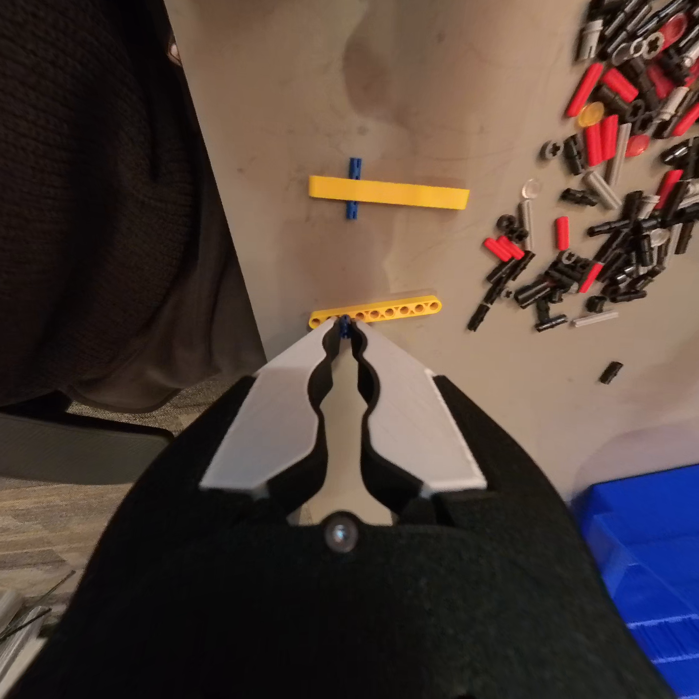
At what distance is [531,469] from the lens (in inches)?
2.67

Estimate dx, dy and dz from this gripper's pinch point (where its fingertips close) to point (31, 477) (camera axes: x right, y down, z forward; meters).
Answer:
(-0.337, 0.151, 0.159)

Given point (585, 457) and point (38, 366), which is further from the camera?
point (585, 457)

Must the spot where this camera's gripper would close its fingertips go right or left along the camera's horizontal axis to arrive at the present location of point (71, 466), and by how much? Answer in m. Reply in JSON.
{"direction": "left", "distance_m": 0.290}

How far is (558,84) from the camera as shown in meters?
0.12

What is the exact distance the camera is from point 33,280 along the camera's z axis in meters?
0.15

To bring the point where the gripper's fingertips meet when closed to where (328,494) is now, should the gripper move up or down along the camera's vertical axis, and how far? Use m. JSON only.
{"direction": "down", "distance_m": 0.140}

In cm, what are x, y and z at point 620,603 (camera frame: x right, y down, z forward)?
(29.8, 28.0, 32.2)

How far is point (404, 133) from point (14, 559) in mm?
2750

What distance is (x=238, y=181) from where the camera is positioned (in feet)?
0.43

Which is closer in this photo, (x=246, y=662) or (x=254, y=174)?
(x=246, y=662)

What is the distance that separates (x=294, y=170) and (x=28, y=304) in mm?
162

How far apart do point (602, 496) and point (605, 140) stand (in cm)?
27.3

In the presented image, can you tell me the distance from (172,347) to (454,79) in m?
0.26

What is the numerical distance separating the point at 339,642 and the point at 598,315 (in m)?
0.20

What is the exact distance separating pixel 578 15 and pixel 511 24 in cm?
2.4

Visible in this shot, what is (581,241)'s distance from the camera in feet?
0.50

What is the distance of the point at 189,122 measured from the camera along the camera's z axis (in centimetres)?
18.2

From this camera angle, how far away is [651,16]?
0.349ft

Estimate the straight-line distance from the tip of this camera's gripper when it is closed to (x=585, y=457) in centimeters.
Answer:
24.0

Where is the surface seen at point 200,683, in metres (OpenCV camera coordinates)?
(-0.019, 0.043, 0.037)

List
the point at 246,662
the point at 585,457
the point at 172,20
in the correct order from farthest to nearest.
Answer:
the point at 585,457, the point at 172,20, the point at 246,662

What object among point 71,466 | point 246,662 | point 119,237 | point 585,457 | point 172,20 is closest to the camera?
point 246,662

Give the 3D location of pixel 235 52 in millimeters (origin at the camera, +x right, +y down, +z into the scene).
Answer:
(-42, -110, 109)

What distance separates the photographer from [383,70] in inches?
4.47

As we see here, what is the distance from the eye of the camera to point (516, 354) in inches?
7.33

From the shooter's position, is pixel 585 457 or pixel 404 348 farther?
pixel 585 457
